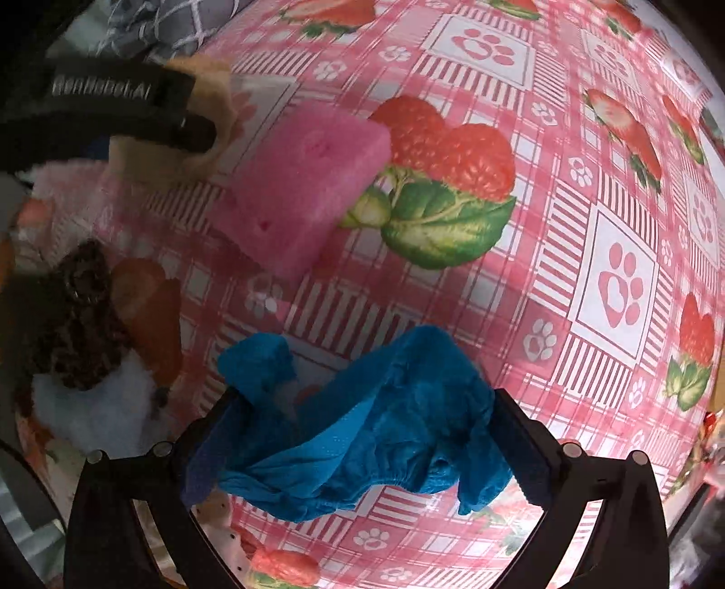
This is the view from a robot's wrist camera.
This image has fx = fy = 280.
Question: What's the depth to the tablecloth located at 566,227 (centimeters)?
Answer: About 10.6 centimeters

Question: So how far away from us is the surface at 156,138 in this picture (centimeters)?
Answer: About 7.2 centimeters

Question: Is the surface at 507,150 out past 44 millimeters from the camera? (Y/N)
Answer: Y

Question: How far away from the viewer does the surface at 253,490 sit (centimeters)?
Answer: About 9.4 centimeters

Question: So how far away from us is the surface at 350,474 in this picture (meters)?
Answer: About 0.100 meters

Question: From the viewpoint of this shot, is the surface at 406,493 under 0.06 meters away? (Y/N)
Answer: N

